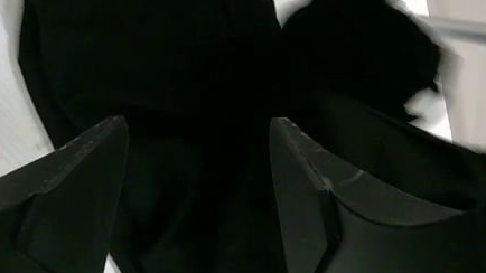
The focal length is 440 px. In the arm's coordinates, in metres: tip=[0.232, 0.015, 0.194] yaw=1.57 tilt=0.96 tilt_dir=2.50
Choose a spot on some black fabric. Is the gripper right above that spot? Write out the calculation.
Black fabric: pixel (149, 22)
Spot straight below the gripper: (29, 67)
Offset right in the picture ≈ 0.088 m
Offset up in the picture ≈ 0.026 m
Picture right, in the arm's axes = (cos(yaw), sin(yaw)) = (cos(1.57), sin(1.57)) = (0.001, 1.000)
Picture up, in the arm's axes = (-sin(yaw), cos(yaw)) = (-1.000, 0.001)
Move = offset right × picture right + offset up × picture up = 0.088 × (0.001, 1.000) + 0.026 × (-1.000, 0.001) = (-0.026, 0.088) m
Target = tip + move = (0.232, 0.015) + (-0.026, 0.088) = (0.206, 0.103) m
Length of the move = √((-0.026)² + 0.088²) = 0.092 m
Lined up (within 0.02 m)? 0.092 ≥ 0.02, so no
